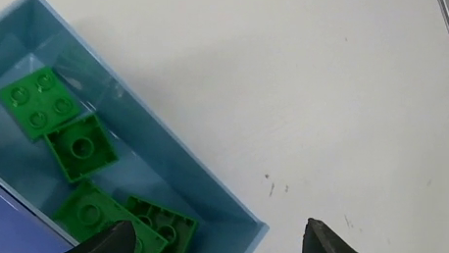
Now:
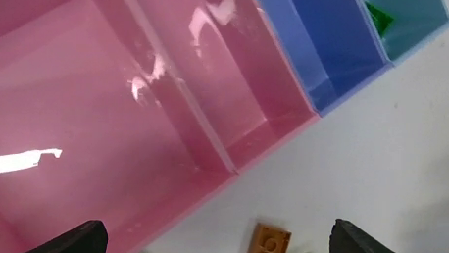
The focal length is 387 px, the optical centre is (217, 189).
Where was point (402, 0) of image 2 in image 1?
[200, 195]
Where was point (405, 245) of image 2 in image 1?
out of view
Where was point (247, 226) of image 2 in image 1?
out of view
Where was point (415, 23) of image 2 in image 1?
[224, 220]
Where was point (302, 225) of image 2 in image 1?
out of view
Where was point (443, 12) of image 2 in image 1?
[249, 218]
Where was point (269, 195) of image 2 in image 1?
out of view
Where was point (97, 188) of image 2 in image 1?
out of view
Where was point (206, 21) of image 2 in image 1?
out of view
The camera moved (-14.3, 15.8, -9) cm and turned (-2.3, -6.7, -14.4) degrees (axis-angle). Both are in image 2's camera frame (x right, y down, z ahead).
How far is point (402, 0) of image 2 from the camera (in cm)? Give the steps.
Match in image 1: (200, 195)
Lens distortion: small
Without the rotation = (200, 195) rotated by (2.3, 6.7, 14.4) degrees = (246, 181)
Shift in y = 181 - 0 = 181 px
Pixels from centre = 181 - 189 = -8 px
Depth = (focal length * move down - pixels from centre * move ahead) / shift = (387 * 15.8 - (-8) * (-9)) / 181 = (6114.6 - 72) / 181 = 6042.6 / 181 = 33.4 cm
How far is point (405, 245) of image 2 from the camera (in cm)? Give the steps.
Match in image 1: out of view, so can't triangulate
Depth by eye ~ 40.5 cm
